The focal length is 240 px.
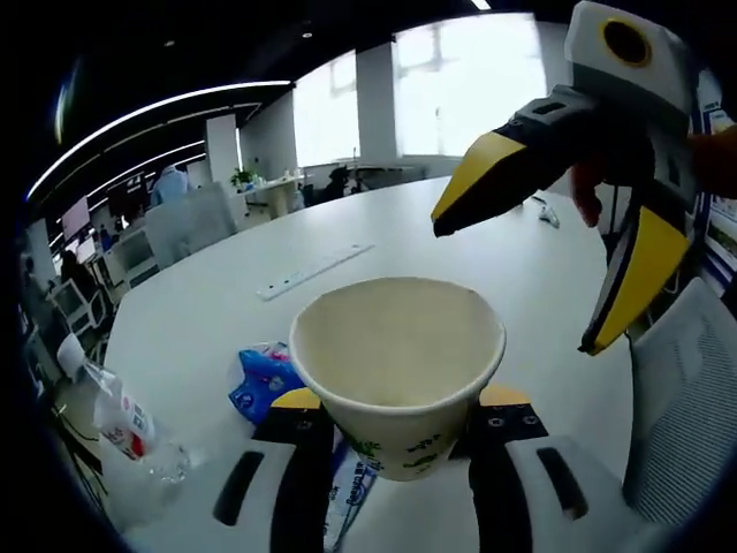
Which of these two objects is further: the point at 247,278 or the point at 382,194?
the point at 382,194

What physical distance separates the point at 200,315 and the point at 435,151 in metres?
2.712

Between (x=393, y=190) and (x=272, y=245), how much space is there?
80.2cm

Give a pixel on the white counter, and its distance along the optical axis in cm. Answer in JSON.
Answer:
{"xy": [207, 311], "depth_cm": 37.5}

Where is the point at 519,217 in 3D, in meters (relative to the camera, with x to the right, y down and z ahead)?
(0.470, -0.239, 0.773)

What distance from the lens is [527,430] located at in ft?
0.203

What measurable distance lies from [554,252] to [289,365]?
0.613 meters

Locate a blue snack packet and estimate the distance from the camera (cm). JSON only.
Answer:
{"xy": [263, 378], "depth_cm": 21.3}

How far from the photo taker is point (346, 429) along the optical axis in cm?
7.5

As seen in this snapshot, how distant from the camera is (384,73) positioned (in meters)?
2.185

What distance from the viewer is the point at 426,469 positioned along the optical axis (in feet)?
0.304

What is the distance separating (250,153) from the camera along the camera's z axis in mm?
4866

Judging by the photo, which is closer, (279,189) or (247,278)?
(247,278)

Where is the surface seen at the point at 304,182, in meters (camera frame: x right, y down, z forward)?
(-1.048, -1.229, 2.672)

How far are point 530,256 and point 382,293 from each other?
0.514 m

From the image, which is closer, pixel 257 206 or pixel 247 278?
pixel 247 278

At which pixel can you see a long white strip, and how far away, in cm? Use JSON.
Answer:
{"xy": [314, 272], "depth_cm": 48.0}

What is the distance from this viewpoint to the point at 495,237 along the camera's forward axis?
599 mm

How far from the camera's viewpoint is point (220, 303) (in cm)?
39.9

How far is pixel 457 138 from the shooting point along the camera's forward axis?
2191 millimetres

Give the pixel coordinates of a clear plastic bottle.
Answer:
[127,424]
